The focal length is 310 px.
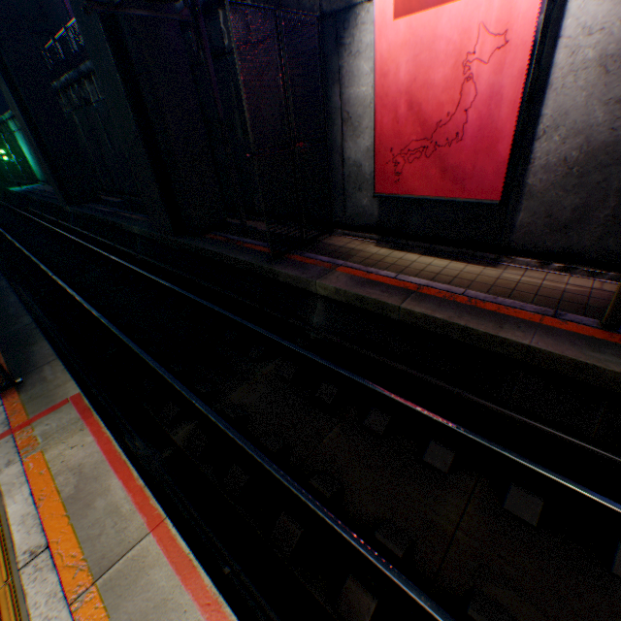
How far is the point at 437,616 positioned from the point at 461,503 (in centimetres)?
137

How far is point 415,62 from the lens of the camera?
554 centimetres

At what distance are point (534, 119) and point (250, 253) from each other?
667 centimetres

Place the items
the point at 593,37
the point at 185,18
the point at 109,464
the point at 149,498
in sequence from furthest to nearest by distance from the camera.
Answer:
1. the point at 185,18
2. the point at 593,37
3. the point at 109,464
4. the point at 149,498

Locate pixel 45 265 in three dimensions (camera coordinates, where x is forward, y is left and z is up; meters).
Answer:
(13.02, 11.13, 1.89)

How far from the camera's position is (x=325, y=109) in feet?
25.7

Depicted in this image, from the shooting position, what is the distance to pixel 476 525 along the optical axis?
366 centimetres

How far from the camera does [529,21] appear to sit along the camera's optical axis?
4422mm

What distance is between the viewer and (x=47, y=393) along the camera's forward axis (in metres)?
4.59

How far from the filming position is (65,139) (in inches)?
692

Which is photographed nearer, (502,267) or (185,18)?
(502,267)

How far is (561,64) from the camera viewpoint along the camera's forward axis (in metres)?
4.86

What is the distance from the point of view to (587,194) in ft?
17.5

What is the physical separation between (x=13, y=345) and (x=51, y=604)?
5184 mm

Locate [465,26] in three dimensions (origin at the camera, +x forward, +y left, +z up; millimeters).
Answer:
(4891, -2438, 4470)

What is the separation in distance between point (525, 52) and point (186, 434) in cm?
791

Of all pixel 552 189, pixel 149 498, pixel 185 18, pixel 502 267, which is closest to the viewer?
pixel 149 498

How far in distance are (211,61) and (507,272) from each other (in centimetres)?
864

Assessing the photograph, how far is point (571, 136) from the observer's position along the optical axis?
5.14m

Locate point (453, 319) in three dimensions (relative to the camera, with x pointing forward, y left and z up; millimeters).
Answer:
(5086, -2344, -151)

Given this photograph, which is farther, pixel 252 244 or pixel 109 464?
pixel 252 244

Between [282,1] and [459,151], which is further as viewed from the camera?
[282,1]

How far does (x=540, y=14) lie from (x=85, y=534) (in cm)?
829
